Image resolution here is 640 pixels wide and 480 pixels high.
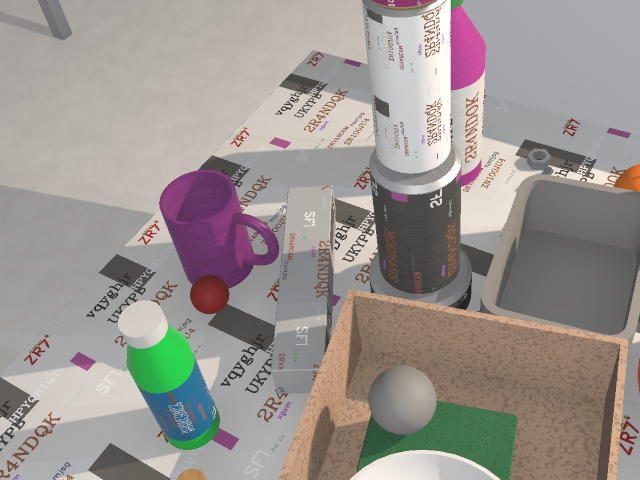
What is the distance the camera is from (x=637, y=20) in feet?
2.990

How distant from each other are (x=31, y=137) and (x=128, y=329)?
157.0cm

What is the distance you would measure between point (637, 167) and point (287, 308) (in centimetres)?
32.3

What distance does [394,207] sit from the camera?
56.4cm

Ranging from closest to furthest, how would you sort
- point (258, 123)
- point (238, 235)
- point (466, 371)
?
1. point (466, 371)
2. point (238, 235)
3. point (258, 123)

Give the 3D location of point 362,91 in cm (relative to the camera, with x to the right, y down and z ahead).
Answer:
(4.7, -16.5, 87.8)

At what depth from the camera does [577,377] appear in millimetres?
581

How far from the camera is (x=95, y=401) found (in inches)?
25.51

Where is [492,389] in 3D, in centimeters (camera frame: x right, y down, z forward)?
(13.3, 11.5, 60.7)

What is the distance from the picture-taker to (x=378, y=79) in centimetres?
50.1

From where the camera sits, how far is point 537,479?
0.555 metres

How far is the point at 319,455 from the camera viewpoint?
57.1 cm

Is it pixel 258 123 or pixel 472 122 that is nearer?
pixel 472 122

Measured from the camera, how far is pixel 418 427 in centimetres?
52.6

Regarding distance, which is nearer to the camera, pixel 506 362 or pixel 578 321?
pixel 506 362

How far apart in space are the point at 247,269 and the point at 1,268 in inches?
43.83

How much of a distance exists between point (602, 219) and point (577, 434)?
0.630 feet

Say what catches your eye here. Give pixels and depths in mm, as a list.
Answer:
- nut [538,163]: 756 mm
- can [418,224]: 570 mm
